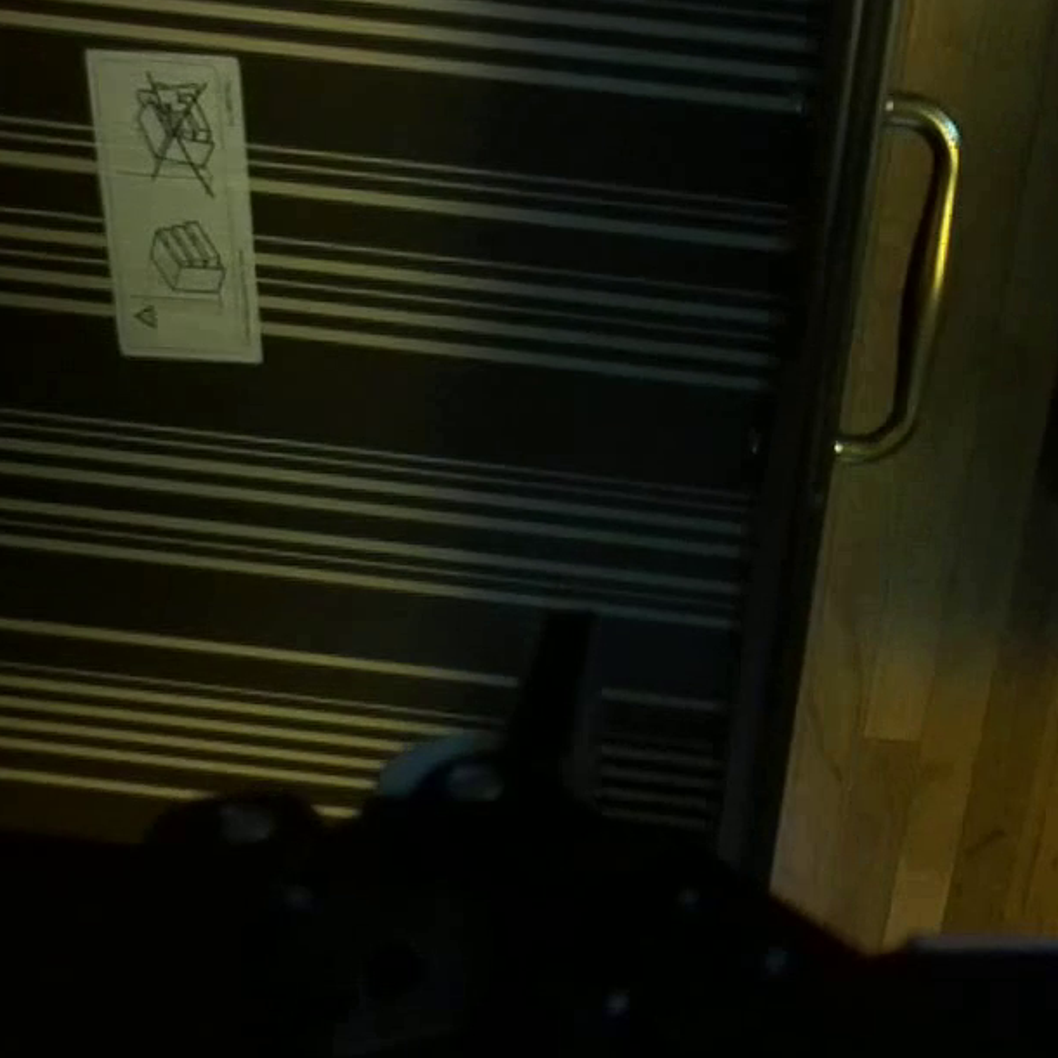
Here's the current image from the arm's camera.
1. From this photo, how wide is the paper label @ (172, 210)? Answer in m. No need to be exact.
0.05 m
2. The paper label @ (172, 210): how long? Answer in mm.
96 mm
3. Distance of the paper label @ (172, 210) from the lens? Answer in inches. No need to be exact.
16 in
